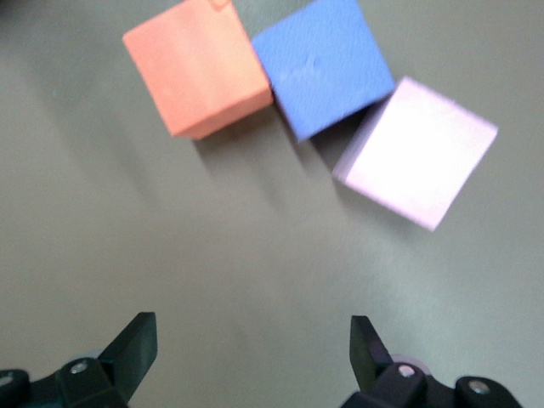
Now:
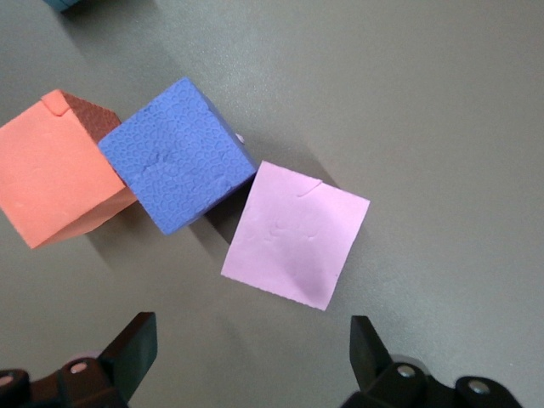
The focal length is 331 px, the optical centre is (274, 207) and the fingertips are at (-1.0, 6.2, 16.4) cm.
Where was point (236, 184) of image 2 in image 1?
[373, 98]
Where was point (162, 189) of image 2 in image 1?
[305, 92]
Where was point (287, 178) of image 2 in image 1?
[425, 96]
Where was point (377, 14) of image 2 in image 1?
out of view
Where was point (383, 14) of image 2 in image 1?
out of view
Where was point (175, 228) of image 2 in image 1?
[311, 131]
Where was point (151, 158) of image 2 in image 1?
[300, 60]
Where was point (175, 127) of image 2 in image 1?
[328, 34]
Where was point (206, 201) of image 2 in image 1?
[343, 109]
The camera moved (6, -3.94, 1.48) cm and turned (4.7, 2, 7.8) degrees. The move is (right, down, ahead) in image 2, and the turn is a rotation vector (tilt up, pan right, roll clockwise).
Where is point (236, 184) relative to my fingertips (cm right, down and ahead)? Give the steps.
Match in image 1: (373, 98)
Lens distortion: small
Without the rotation = (373, 98) rotated by (-4.7, -2, -7.8) degrees = (345, 117)
Shift in x = 345 − 236 = 109 px
Pixels from centre = 345 − 274 = 71 px
Depth = (focal length × move right − pixels from centre × move ahead) ÷ shift = (331 × 6 − 71 × 1.48) ÷ 109 = (1986 − 105.08) ÷ 109 = 1880.92 ÷ 109 = 17.3 cm
Right of the camera = (x − centre x) × depth ÷ focal length = (236 − 274) × 17.3 ÷ 331 = -2.0 cm
Down from the camera = (y − centre y) × depth ÷ focal length = (184 − 207) × 17.3 ÷ 331 = -1.2 cm
From the fingertips = (right, down, depth) − fingertips = (-2.0, -1.2, 17.3) − (-1.0, 6.2, 16.4) = (-1.0, -7.4, 0.9) cm
Between the fingers? no
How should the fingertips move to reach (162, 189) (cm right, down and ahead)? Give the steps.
Match in image 1: (305, 92)
Lens distortion: small
Without the rotation = (305, 92) rotated by (-4.7, -2, -7.8) degrees = (279, 120)
Shift in x = 279 − 162 = 117 px
Pixels from centre = 279 − 274 = 5 px
Depth = (focal length × move right − pixels from centre × move ahead) ÷ shift = (331 × 6 − 5 × 1.48) ÷ 117 = (1986 − 7.4) ÷ 117 = 1978.6 ÷ 117 = 16.9 cm
Right of the camera = (x − centre x) × depth ÷ focal length = (162 − 274) × 16.9 ÷ 331 = -5.7 cm
Down from the camera = (y − centre y) × depth ÷ focal length = (189 − 207) × 16.9 ÷ 331 = -0.9 cm
From the fingertips = (right, down, depth) − fingertips = (-5.7, -0.9, 16.9) − (-1.0, 6.2, 16.4) = (-4.7, -7.1, 0.5) cm
Between the fingers? no
